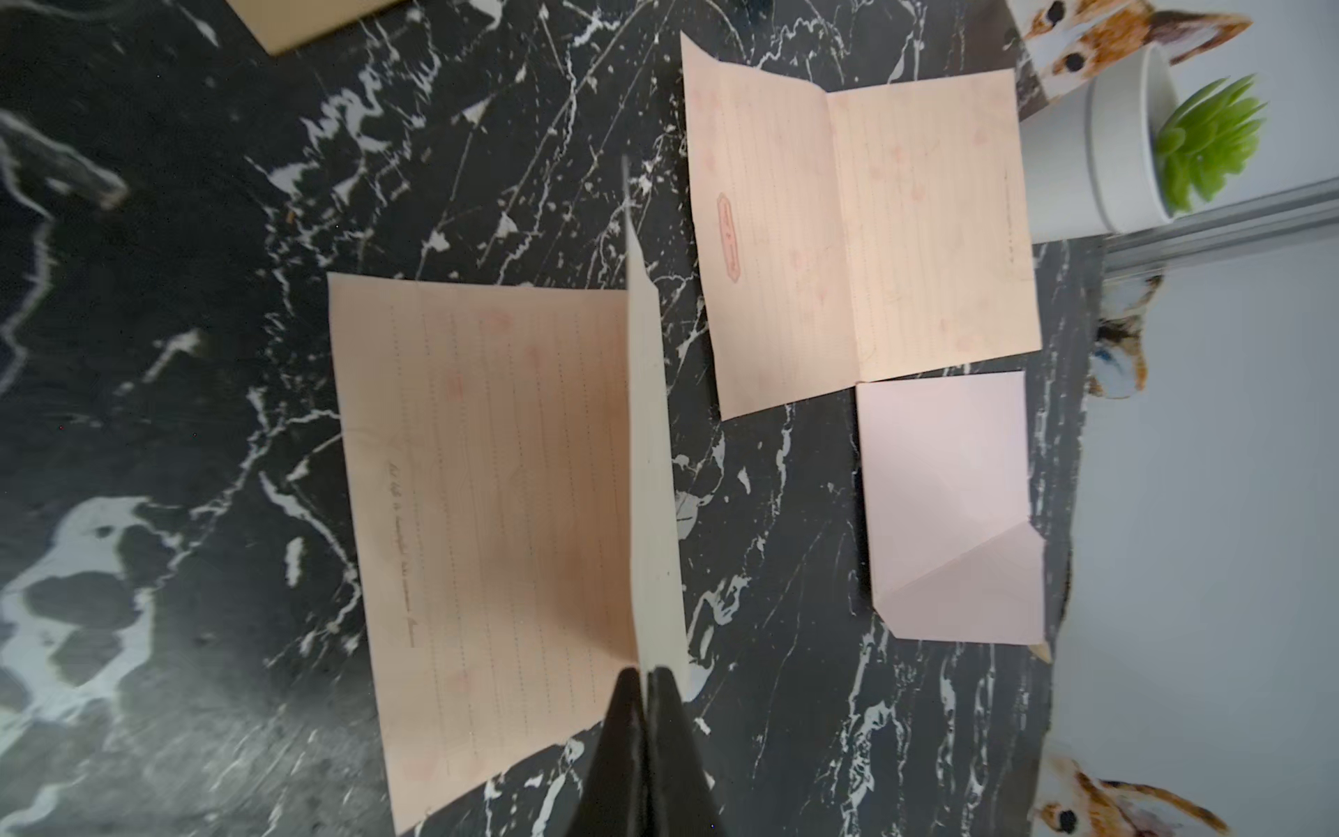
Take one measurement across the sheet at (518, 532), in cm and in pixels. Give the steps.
Physical size: about 14.0 cm
Edge pixels: (489, 287), (544, 746)
Size in the image = sqrt((544 - 489)^2 + (746 - 287)^2) = 462 px
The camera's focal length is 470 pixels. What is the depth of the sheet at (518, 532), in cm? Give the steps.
Distance = focal length * physical size / size in the image = 470 * 14.0 / 462 = 14.2 cm
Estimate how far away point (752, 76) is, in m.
0.213
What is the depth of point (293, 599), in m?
0.119
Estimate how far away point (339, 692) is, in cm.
12.4
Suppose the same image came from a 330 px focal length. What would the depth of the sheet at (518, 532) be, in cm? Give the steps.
Distance = focal length * physical size / size in the image = 330 * 14.0 / 462 = 10.0 cm
